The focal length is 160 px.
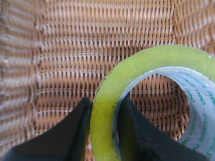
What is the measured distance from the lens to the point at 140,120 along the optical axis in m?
0.084

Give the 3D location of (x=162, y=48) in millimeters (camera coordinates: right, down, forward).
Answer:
(35, -16, 105)

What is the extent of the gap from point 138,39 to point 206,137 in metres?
0.130

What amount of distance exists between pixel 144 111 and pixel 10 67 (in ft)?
0.501

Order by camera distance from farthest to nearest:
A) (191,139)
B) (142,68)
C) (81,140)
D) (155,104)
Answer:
(155,104)
(191,139)
(142,68)
(81,140)

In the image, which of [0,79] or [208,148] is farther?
[0,79]

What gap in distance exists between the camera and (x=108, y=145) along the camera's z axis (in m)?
0.107

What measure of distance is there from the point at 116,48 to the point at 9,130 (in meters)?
0.147

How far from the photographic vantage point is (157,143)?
0.220ft

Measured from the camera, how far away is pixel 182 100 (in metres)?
0.197

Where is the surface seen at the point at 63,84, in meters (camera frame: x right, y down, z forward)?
(-0.054, 0.014, 0.204)

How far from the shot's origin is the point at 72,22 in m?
0.213

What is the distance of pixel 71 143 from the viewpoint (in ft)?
0.198

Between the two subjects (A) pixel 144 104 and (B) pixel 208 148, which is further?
(A) pixel 144 104

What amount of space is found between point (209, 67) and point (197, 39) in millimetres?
94

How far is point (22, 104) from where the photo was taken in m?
0.178

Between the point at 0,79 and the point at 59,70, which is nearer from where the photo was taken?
the point at 0,79

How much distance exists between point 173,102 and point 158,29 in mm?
93

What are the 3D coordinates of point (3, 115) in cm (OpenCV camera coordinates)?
(-9.8, 4.0, 15.6)

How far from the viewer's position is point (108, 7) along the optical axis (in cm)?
21.6

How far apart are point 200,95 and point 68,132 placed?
111 mm

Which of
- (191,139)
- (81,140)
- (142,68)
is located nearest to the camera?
(81,140)

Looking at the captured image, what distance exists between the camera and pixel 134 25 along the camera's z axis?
0.699ft
